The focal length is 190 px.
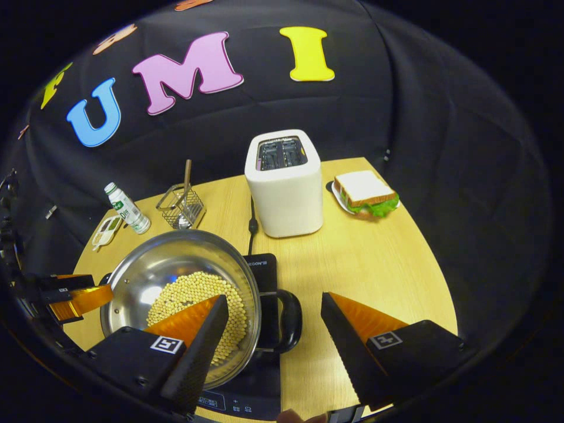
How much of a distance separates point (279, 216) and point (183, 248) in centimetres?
17.2

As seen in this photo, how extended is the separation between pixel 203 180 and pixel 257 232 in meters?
0.498

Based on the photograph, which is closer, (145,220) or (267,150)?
(267,150)

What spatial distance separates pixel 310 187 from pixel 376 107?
2.142ft

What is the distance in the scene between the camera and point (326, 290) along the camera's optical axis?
0.277 m

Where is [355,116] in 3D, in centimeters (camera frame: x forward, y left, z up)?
(63.2, -29.8, 43.1)

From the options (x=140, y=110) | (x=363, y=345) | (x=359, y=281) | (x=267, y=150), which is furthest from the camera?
(x=140, y=110)

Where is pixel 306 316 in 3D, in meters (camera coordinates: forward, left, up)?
(0.248, -0.040, -0.182)

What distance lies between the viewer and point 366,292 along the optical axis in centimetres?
25.7

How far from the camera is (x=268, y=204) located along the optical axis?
1.025ft

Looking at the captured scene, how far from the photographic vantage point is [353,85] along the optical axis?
20.89 inches

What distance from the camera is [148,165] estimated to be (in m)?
0.657

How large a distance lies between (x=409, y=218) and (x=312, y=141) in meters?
0.505

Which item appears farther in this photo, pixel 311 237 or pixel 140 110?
pixel 140 110

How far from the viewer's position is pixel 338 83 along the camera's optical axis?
1.721ft

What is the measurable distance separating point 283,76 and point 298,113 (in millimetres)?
175

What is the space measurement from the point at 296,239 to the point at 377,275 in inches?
6.90

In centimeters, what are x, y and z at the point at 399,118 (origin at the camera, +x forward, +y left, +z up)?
(61.0, -51.4, 45.4)

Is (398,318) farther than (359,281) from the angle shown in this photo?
No

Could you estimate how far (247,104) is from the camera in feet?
1.823

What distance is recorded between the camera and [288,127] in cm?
64.5

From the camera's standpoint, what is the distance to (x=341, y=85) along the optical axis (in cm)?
53.0

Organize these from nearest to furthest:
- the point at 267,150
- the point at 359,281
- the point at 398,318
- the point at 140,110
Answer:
the point at 398,318 < the point at 359,281 < the point at 267,150 < the point at 140,110
